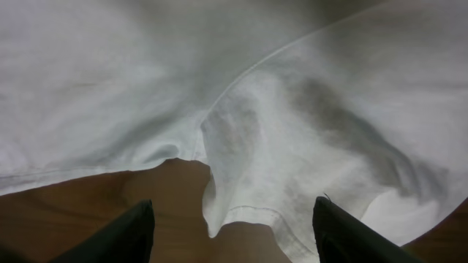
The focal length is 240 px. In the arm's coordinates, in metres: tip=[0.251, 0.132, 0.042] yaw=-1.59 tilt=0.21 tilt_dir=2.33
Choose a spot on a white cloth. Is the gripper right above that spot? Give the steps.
White cloth: pixel (147, 81)
Spot straight below the gripper: (243, 150)
Gap right in the picture ≈ -0.056 m
Gap up in the picture ≈ 0.033 m
Picture right, in the arm's axes = (cos(yaw), sin(yaw)) = (cos(-1.59), sin(-1.59)) = (-0.019, -1.000)
Picture up, in the arm's axes = (-sin(yaw), cos(yaw)) = (1.000, -0.019)
Move = gap right * picture right + gap up * picture up = -0.056 * (-0.019, -1.000) + 0.033 * (1.000, -0.019) = (0.034, 0.055) m
Target = tip + move = (0.251, 0.132) + (0.034, 0.055) = (0.285, 0.187) m
Length of the move = sqrt(0.034^2 + 0.055^2) = 0.065 m
Lined up (within 0.02 m)? 0.065 >= 0.02, so no
